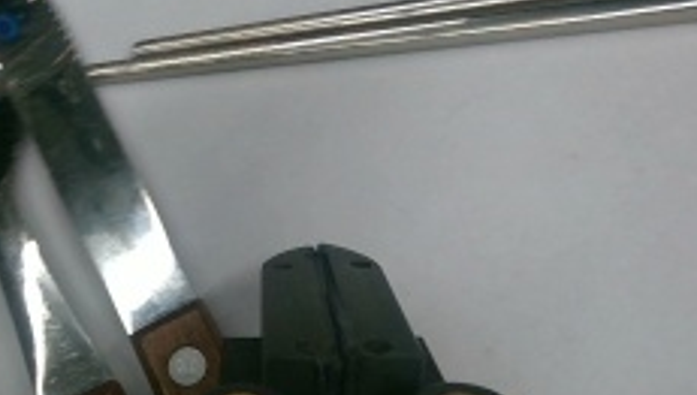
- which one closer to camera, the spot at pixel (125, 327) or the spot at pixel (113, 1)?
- The spot at pixel (125, 327) is closer.
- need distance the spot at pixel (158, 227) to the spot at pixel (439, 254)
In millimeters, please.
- roughly 50 mm
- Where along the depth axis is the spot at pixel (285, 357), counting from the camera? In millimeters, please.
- Around 74 mm.
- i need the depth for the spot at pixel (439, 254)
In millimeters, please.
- 120 mm, roughly.
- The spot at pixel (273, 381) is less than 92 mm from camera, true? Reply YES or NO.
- YES.
